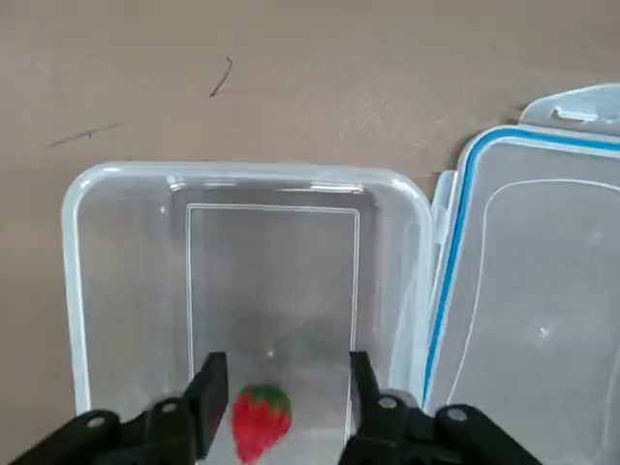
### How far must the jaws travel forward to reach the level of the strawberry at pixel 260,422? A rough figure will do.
about 2cm

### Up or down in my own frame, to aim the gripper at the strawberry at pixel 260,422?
down

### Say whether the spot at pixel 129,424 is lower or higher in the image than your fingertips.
lower

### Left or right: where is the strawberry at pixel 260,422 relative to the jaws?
left

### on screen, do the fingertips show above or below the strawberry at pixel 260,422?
above

